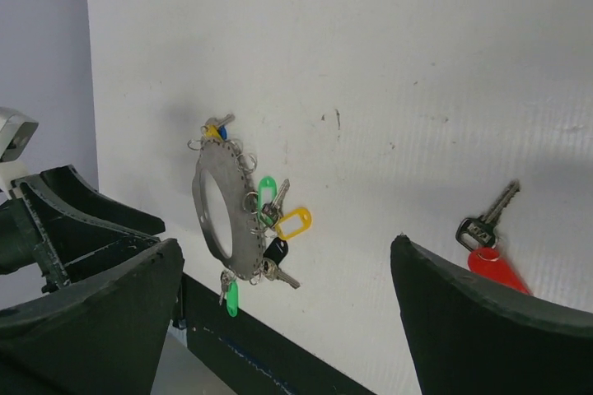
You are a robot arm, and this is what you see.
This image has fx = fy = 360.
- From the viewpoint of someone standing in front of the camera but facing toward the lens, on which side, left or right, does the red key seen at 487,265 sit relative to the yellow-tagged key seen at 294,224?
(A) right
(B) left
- (B) left
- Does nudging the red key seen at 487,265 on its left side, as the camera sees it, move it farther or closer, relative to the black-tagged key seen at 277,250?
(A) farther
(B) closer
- (A) farther
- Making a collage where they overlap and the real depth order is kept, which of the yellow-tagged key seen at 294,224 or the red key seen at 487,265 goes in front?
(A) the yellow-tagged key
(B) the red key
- (B) the red key
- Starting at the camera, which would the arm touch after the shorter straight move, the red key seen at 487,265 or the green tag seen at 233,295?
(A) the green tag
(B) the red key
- (B) the red key
